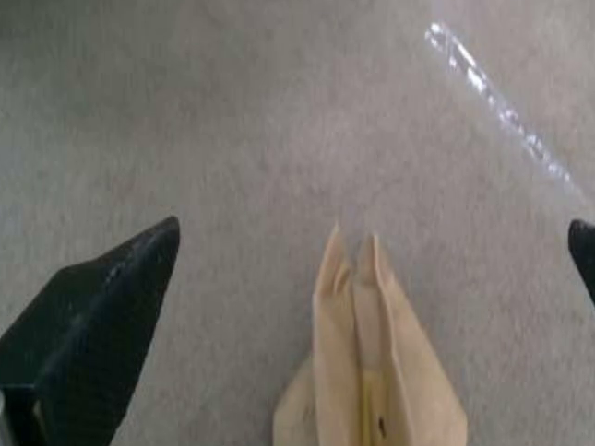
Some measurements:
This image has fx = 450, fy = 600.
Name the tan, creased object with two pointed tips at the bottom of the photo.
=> a brown paper bag
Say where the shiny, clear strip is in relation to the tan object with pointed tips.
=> above it and to the right
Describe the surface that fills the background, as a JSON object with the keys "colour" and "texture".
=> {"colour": "grey", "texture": "speckled, carpet-like"}
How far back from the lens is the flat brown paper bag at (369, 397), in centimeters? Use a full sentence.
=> From the viewpoint of this photo, the flat brown paper bag at (369, 397) is 22.5 centimeters away.
